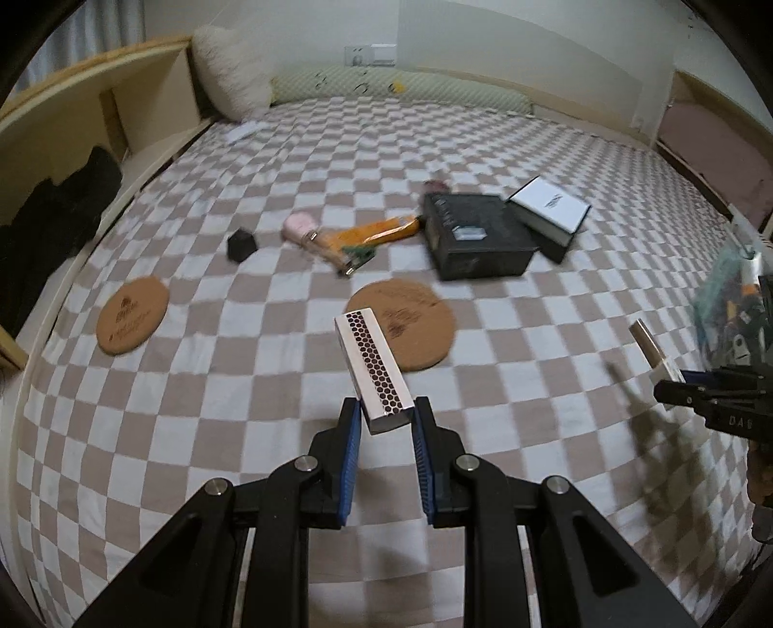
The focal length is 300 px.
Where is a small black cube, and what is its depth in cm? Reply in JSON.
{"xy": [242, 244], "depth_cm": 27.0}
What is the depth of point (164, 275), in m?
0.255
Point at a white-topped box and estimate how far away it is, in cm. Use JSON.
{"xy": [551, 210], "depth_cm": 29.9}
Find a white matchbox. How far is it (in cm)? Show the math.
Position in the image: (375, 367)
Edges: (352, 377), (396, 362)
Size in pixels = sqrt((396 - 352)^2 + (377 - 362)^2) = 46 px
Real size: about 2.0 cm
Distance = focal length * real size / size in pixels = 300 * 2.0 / 46 = 13.0 cm
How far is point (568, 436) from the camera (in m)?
0.193
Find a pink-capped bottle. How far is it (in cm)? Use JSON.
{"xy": [302, 227], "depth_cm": 29.5}
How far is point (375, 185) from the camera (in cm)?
38.2
